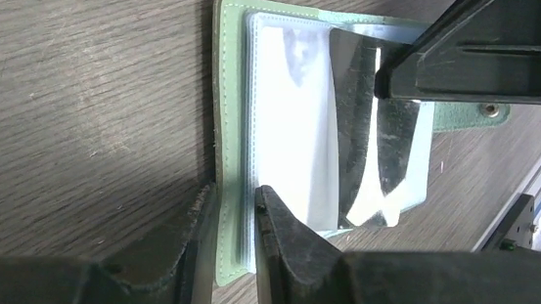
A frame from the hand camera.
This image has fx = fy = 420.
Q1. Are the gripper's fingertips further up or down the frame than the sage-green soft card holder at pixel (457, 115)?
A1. down

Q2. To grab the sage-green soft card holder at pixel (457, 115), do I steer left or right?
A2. right

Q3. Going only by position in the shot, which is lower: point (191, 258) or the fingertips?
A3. point (191, 258)

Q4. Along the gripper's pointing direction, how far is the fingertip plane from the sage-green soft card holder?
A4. 9.2 cm

